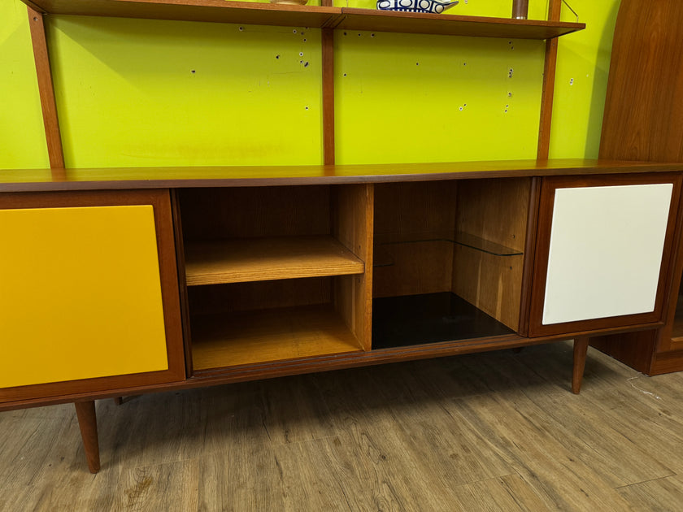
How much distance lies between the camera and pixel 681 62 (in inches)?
56.2

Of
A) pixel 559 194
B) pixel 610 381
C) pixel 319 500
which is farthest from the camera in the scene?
pixel 610 381

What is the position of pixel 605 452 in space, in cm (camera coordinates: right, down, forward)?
(69, 51, 124)

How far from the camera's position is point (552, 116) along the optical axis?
175 cm

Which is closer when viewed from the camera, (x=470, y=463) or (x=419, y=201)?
(x=470, y=463)

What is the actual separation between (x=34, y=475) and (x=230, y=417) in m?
0.49

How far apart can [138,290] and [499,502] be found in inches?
36.8

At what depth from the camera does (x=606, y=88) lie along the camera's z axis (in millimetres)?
1789

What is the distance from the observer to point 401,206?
1.65m

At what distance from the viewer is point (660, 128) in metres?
1.51

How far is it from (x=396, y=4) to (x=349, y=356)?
102 cm

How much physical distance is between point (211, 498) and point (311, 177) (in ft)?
2.51

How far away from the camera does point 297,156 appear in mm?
1542

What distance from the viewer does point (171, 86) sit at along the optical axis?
1402mm

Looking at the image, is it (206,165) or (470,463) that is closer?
(470,463)

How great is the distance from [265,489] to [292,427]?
0.83ft

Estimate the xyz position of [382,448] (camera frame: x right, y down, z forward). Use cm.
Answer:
(11, 51, 126)

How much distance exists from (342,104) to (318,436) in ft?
3.34

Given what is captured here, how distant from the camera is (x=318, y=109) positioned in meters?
1.53

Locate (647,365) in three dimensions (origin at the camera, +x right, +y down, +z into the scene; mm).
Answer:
(1050, 375, 1628)

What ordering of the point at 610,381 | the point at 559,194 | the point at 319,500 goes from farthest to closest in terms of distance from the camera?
1. the point at 610,381
2. the point at 559,194
3. the point at 319,500

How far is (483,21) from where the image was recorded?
140 cm

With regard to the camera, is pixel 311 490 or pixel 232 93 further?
pixel 232 93
